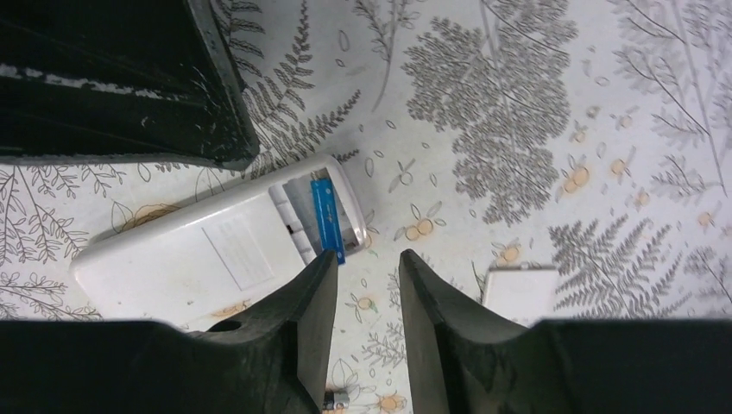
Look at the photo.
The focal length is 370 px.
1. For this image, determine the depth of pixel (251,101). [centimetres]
around 16.7cm
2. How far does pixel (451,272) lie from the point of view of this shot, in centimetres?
around 22.5cm
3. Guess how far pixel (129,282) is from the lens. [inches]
around 6.8in
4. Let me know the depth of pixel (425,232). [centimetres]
around 21.0cm
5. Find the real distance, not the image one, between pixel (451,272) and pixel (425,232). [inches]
around 1.4in
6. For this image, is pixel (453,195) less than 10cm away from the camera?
no
